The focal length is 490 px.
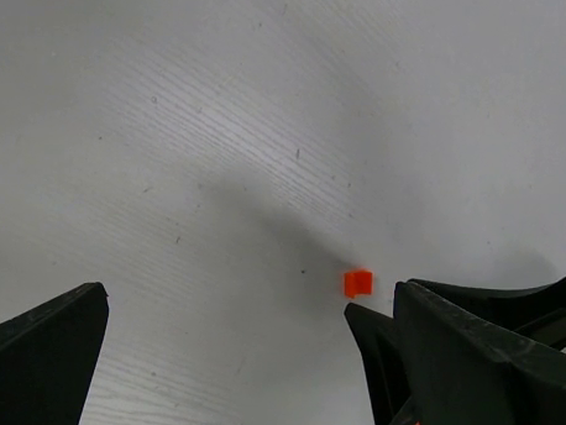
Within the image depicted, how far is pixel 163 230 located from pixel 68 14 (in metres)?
0.111

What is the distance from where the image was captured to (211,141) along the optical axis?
0.262 m

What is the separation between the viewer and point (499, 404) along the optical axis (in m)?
0.083

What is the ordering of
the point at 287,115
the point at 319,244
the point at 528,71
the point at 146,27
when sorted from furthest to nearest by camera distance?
the point at 528,71
the point at 319,244
the point at 287,115
the point at 146,27

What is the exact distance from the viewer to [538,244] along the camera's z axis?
1.387ft

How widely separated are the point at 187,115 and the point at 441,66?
0.187 metres

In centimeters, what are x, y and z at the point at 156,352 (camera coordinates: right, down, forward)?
(-7.0, 7.7, 26.0)

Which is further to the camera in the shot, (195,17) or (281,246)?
(281,246)

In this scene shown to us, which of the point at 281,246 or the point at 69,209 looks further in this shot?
the point at 281,246

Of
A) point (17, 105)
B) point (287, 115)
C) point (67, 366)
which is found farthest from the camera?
point (287, 115)

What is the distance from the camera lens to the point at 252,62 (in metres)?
0.269

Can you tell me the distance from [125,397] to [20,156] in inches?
5.34

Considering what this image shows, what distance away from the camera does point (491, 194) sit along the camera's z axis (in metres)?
0.383

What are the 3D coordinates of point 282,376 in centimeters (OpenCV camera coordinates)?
(0.0, 10.5, 30.4)

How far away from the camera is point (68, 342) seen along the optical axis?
12.0 cm

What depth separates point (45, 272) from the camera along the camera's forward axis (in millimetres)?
227

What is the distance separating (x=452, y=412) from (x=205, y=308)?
0.187 m

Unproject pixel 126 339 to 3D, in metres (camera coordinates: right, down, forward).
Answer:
(-0.083, 0.067, 0.250)

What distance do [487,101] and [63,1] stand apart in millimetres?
292

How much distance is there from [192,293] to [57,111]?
0.115 m

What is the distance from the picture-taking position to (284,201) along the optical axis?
0.290 metres

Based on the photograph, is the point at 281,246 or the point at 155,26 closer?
the point at 155,26

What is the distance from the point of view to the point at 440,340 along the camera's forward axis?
111mm
